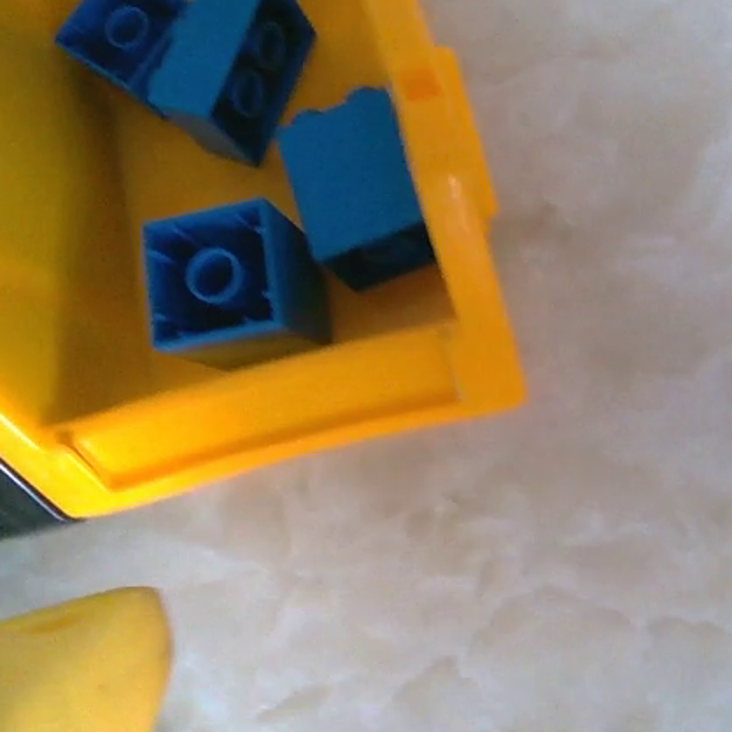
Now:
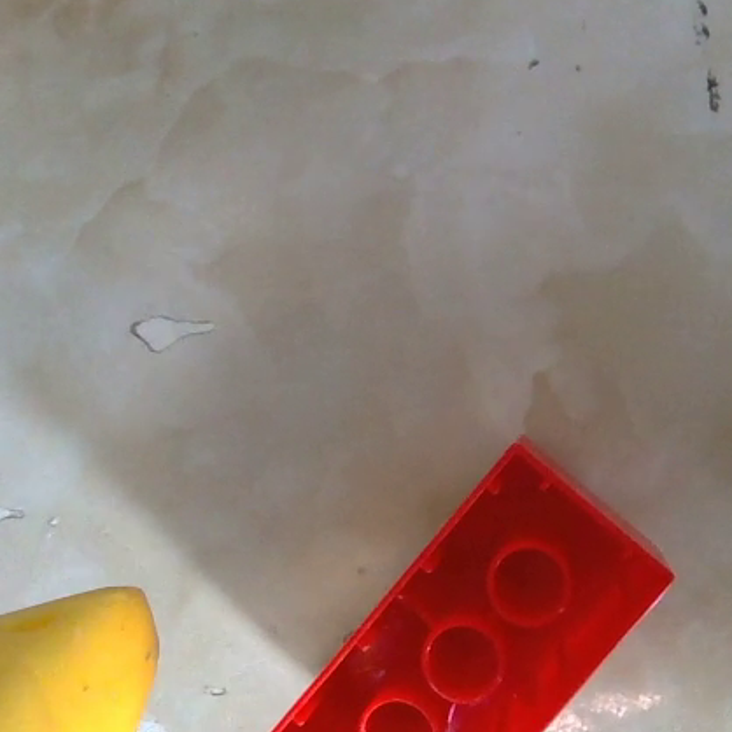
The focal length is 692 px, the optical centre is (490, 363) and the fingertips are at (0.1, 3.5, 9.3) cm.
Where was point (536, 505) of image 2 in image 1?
out of view
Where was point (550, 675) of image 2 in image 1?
out of view
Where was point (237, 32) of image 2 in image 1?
[544, 565]
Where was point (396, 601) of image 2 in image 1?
out of view
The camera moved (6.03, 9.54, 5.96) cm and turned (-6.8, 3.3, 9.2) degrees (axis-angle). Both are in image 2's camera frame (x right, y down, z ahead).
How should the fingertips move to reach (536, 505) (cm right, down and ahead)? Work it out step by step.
In image 1: out of view, so can't triangulate
Estimated depth ≈ 10.8 cm
Right of the camera = (x - centre x) × depth / focal length = (536 - 490) × 10.8 / 692 = 0.7 cm
Down from the camera = (y - centre y) × depth / focal length = (505 - 363) × 10.8 / 692 = 2.2 cm
From the fingertips = (right, down, depth) - fingertips = (0.7, 2.2, 10.8) - (0.1, 3.5, 9.3) = (0.6, -1.3, 1.5) cm
Would closing now pinch that exact spot? no
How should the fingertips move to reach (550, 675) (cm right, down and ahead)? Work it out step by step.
In image 1: out of view, so can't triangulate
Estimated depth ≈ 10.7 cm
Right of the camera = (x - centre x) × depth / focal length = (550 - 490) × 10.7 / 692 = 0.9 cm
Down from the camera = (y - centre y) × depth / focal length = (675 - 363) × 10.7 / 692 = 4.8 cm
From the fingertips = (right, down, depth) - fingertips = (0.9, 4.8, 10.7) - (0.1, 3.5, 9.3) = (0.8, 1.3, 1.4) cm
Would closing now pinch that exact spot? no
